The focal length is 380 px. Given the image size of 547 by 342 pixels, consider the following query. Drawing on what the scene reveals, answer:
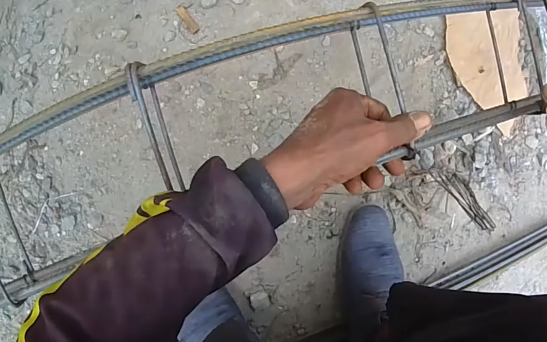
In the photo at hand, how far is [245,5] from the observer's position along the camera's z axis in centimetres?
54.2

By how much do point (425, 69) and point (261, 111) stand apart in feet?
0.937

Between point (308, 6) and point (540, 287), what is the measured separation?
2.423 ft

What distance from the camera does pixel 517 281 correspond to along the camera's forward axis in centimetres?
64.1

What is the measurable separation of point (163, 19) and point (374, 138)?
0.413m

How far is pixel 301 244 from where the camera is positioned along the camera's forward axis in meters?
0.574

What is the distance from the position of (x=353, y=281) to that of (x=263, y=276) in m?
0.134

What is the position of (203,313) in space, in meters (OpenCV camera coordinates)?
(-0.105, 0.194, 0.507)

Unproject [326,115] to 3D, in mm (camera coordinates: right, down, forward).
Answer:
(37, -40, 272)

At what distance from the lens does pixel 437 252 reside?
2.007 ft

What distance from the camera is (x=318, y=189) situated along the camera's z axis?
0.271 metres

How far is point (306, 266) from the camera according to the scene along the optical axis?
1.887ft

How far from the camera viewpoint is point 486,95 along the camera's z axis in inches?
23.96

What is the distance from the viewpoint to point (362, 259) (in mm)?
545

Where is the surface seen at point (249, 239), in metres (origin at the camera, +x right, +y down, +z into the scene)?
(-0.015, 0.042, 0.237)

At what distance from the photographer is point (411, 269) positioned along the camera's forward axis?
23.62 inches
